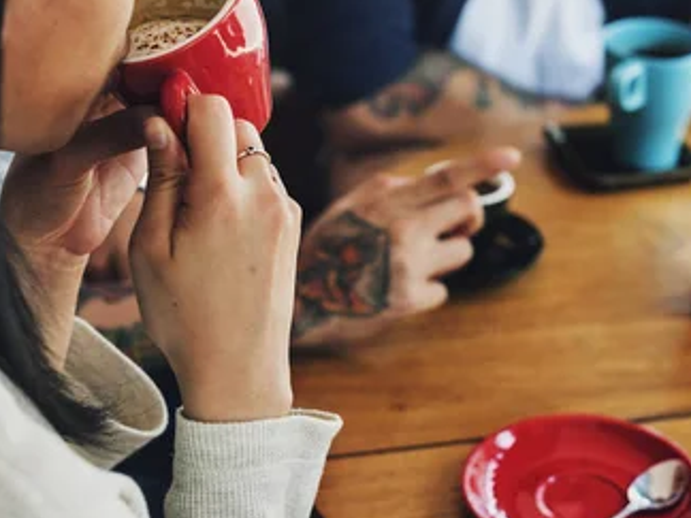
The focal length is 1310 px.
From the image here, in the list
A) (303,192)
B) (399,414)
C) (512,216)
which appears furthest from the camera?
(303,192)

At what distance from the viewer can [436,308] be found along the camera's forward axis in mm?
1299

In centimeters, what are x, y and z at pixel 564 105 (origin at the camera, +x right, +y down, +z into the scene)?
(33, -23, 194)

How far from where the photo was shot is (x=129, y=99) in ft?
3.29

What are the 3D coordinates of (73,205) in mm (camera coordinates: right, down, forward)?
(-240, -47, 1184)

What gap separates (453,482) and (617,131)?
60 cm

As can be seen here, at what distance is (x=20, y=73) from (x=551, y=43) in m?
1.55

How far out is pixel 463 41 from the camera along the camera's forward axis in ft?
7.33

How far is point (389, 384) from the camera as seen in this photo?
1.18m

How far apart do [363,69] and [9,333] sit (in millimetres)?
1263

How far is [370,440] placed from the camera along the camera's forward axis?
1.11 meters

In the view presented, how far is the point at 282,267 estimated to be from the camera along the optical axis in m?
0.99

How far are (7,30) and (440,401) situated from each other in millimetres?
515

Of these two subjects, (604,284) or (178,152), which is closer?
(178,152)

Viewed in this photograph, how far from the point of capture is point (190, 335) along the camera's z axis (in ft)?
3.16

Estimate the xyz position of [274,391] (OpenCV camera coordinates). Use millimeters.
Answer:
(-53, 99, 987)

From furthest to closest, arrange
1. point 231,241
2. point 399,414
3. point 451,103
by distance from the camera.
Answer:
point 451,103 → point 399,414 → point 231,241

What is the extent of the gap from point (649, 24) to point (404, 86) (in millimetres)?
597

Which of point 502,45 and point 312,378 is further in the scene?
point 502,45

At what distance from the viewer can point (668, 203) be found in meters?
1.47

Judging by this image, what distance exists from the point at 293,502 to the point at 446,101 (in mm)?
1124

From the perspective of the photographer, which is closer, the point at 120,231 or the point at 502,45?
the point at 120,231

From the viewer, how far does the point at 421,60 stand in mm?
2127
